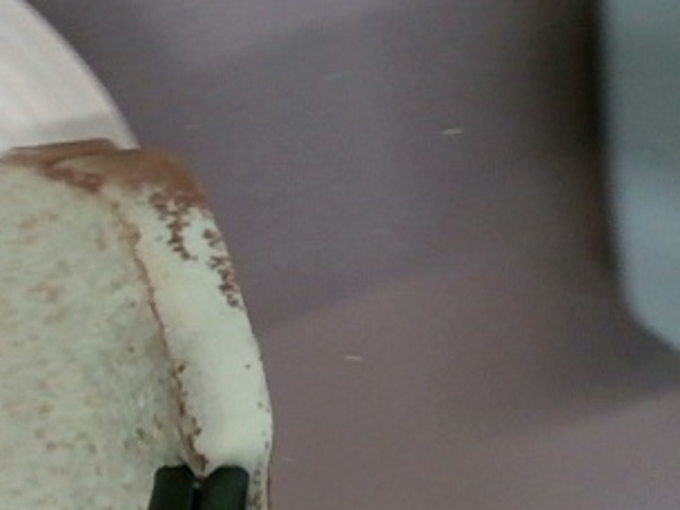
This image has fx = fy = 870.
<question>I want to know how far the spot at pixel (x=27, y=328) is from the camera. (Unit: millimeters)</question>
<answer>167 mm</answer>
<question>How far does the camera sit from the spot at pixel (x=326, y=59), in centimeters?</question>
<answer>34.3 cm</answer>
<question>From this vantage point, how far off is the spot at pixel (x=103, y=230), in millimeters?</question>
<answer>153 mm</answer>
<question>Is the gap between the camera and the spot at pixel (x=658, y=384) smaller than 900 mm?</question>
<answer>yep</answer>
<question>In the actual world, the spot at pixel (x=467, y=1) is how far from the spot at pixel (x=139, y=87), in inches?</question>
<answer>5.4 in</answer>
